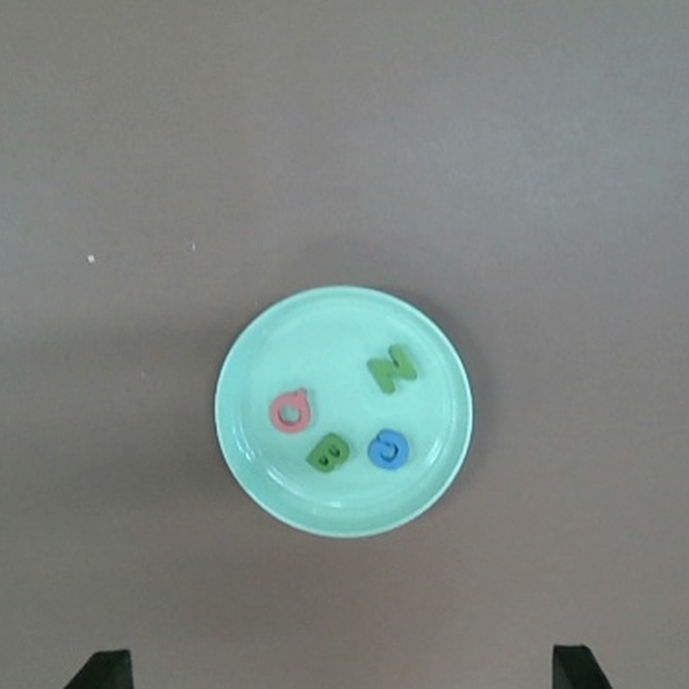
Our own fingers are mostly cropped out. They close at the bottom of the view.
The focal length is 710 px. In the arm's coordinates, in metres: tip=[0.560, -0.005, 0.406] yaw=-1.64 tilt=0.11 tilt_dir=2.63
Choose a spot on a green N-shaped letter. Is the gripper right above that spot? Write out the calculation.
Green N-shaped letter: at (392, 370)
Where the gripper would land: (395, 367)
Error right in the picture: about -0.003 m
Error up in the picture: about -0.002 m
Picture right, in the arm's axes = (cos(yaw), sin(yaw)) = (cos(-1.64), sin(-1.64)) = (-0.069, -0.998)
Picture up, in the arm's axes = (-sin(yaw), cos(yaw)) = (0.998, -0.069)
Move = error right * picture right + error up * picture up = -0.003 * (-0.069, -0.998) + (-0.002) * (0.998, -0.069) = (-0.002, 0.003) m
Target = tip + move = (0.560, -0.005) + (-0.002, 0.003) = (0.558, -0.002) m
Distance to move = sqrt((-0.002)^2 + 0.003^2) = 0.004 m
Lined up (within 0.02 m)? 0.004 < 0.02, so yes
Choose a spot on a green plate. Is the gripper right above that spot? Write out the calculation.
Green plate: at (342, 399)
Where the gripper would land: (395, 367)
Error right in the picture: about -0.043 m
Error up in the picture: about -0.026 m
Picture right, in the arm's axes = (cos(yaw), sin(yaw)) = (cos(-1.64), sin(-1.64)) = (-0.069, -0.998)
Picture up, in the arm's axes = (-sin(yaw), cos(yaw)) = (0.998, -0.069)
Move = error right * picture right + error up * picture up = -0.043 * (-0.069, -0.998) + (-0.026) * (0.998, -0.069) = (-0.023, 0.045) m
Target = tip + move = (0.560, -0.005) + (-0.023, 0.045) = (0.537, 0.040) m
Distance to move = sqrt((-0.023)^2 + 0.045^2) = 0.051 m
Lined up (within 0.02 m)? 0.051 >= 0.02, so no
